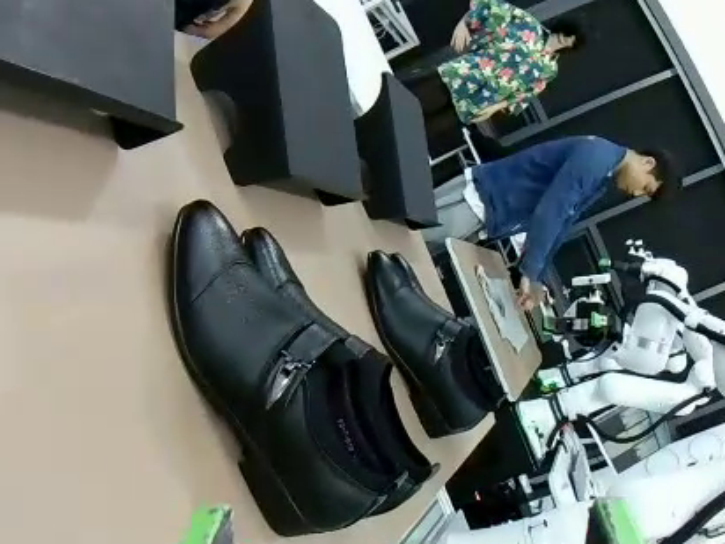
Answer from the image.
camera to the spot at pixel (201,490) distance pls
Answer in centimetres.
40.8 centimetres.
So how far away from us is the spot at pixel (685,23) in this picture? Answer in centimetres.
394.7 centimetres.
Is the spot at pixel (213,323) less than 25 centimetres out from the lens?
No.
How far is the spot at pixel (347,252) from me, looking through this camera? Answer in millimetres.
904 millimetres.
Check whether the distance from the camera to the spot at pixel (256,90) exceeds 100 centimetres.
No.
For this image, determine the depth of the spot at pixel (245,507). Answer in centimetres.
44.4 centimetres.
